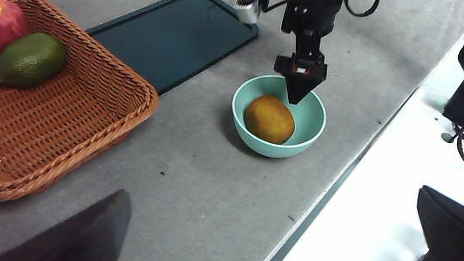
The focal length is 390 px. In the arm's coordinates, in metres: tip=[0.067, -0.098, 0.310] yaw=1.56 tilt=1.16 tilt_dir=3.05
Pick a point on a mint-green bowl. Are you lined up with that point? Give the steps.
Mint-green bowl: at (309, 113)
Spot straight below the gripper: below the image
Error right in the image: about 0.089 m
Error up in the image: about 0.294 m
Image right, in the arm's axes = (cos(yaw), sin(yaw)) = (cos(1.56), sin(1.56)) = (0.011, 1.000)
Image up, in the arm's axes = (-sin(yaw), cos(yaw)) = (-1.000, 0.011)
Move = error right * image right + error up * image up = 0.089 * (0.011, 1.000) + 0.294 * (-1.000, 0.011) = (-0.293, 0.092) m
New position = tip + move = (0.067, -0.098) + (-0.293, 0.092) = (-0.226, -0.006) m
Distance to move = sqrt((-0.293)^2 + 0.092^2) = 0.307 m
Lined up (within 0.02 m)? 0.307 >= 0.02, so no
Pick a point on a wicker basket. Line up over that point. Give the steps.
Wicker basket: at (55, 125)
Spot straight below the gripper: below the image
Error right in the image: about -0.216 m
Error up in the image: about 0.242 m
Image right, in the arm's axes = (cos(yaw), sin(yaw)) = (cos(1.56), sin(1.56)) = (0.011, 1.000)
Image up, in the arm's axes = (-sin(yaw), cos(yaw)) = (-1.000, 0.011)
Move = error right * image right + error up * image up = -0.216 * (0.011, 1.000) + 0.242 * (-1.000, 0.011) = (-0.244, -0.213) m
New position = tip + move = (0.067, -0.098) + (-0.244, -0.213) = (-0.177, -0.311) m
Distance to move = sqrt((-0.244)^2 + (-0.213)^2) = 0.324 m
Already lined up (within 0.02 m)? 0.324 >= 0.02, so no
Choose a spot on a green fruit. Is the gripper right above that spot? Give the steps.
Green fruit: at (31, 59)
Spot straight below the gripper: below the image
Error right in the image: about -0.253 m
Error up in the image: about 0.296 m
Image right, in the arm's axes = (cos(yaw), sin(yaw)) = (cos(1.56), sin(1.56)) = (0.011, 1.000)
Image up, in the arm's axes = (-sin(yaw), cos(yaw)) = (-1.000, 0.011)
Move = error right * image right + error up * image up = -0.253 * (0.011, 1.000) + 0.296 * (-1.000, 0.011) = (-0.299, -0.250) m
New position = tip + move = (0.067, -0.098) + (-0.299, -0.250) = (-0.232, -0.348) m
Distance to move = sqrt((-0.299)^2 + (-0.250)^2) = 0.390 m
Lined up (within 0.02 m)? 0.390 >= 0.02, so no
